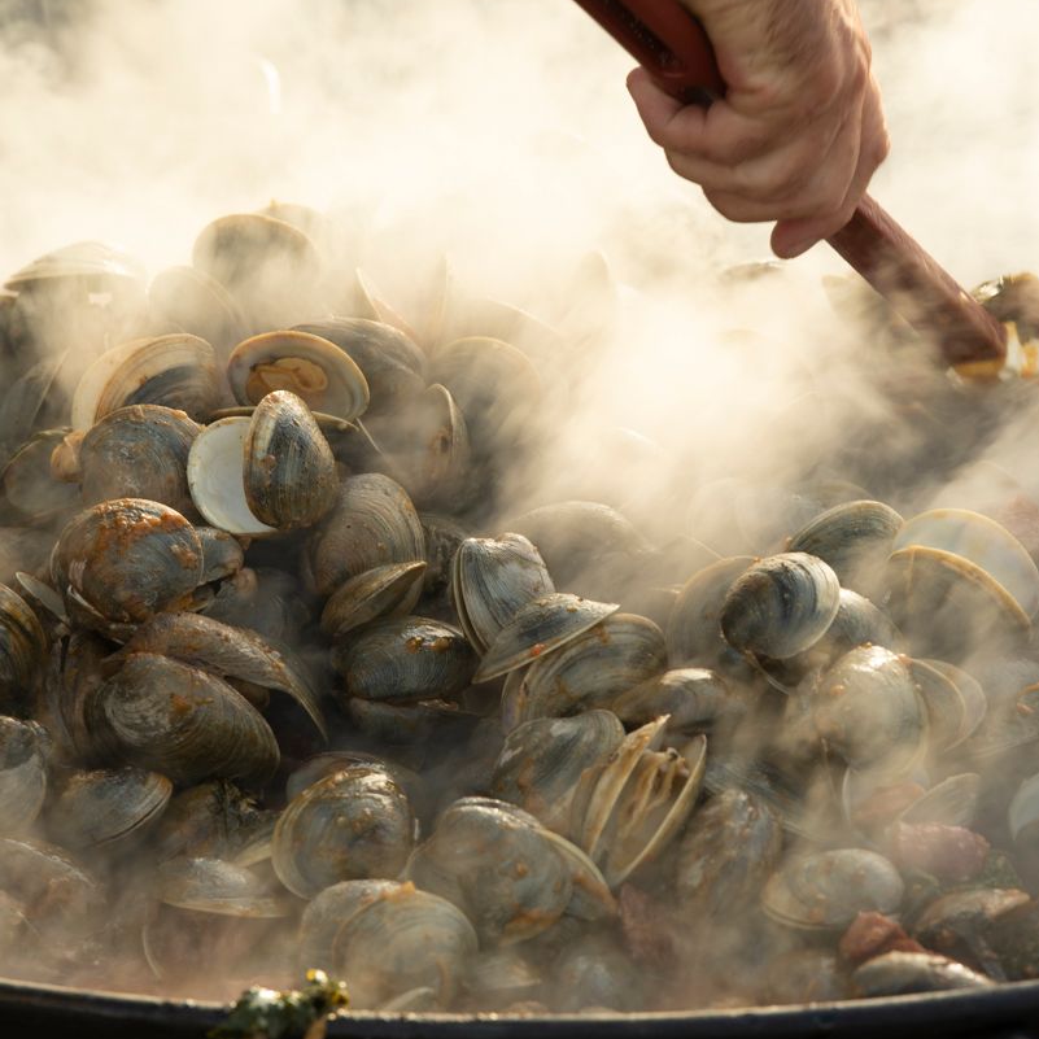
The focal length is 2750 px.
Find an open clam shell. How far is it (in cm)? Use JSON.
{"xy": [641, 799], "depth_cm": 100.8}
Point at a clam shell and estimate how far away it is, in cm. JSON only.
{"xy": [186, 723], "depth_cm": 102.9}
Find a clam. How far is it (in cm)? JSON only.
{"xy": [226, 655], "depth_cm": 106.3}
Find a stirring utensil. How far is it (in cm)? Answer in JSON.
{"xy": [702, 84], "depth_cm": 106.8}
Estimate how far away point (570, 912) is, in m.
0.994
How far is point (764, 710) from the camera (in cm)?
108.2
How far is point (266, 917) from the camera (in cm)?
99.0
